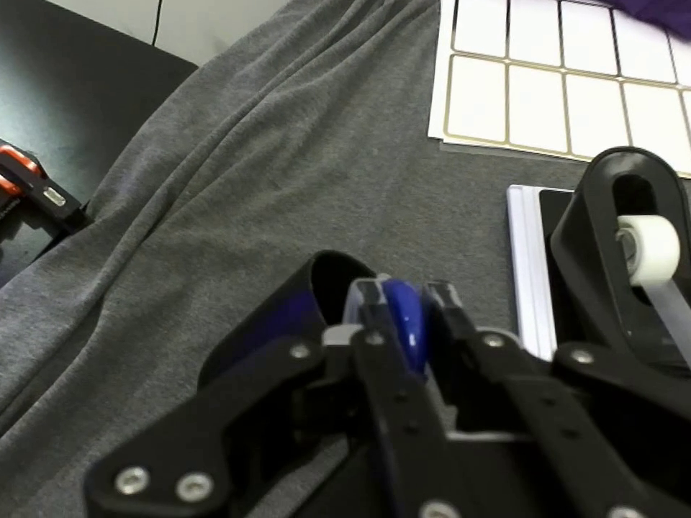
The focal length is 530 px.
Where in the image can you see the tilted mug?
(276, 320)

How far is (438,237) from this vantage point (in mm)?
390

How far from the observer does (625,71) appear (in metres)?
0.492

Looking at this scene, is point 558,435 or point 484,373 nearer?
point 558,435

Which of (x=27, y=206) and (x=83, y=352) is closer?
(x=83, y=352)

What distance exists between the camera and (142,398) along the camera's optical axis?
1.046 feet

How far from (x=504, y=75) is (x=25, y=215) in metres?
0.412

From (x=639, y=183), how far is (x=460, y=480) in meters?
0.313

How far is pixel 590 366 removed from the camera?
0.120m

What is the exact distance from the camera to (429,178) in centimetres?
41.7

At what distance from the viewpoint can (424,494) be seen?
0.072m

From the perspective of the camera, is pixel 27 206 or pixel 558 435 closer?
pixel 558 435

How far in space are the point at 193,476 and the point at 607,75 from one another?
0.520 m

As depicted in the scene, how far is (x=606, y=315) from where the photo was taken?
1.032ft

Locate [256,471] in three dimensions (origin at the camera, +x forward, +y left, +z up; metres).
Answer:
(0.104, 0.018, -0.042)

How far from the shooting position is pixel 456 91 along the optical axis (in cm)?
46.4

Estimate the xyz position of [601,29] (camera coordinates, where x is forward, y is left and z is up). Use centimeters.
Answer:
(51.8, -24.1, 21.7)

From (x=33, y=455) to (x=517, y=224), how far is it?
0.346 meters
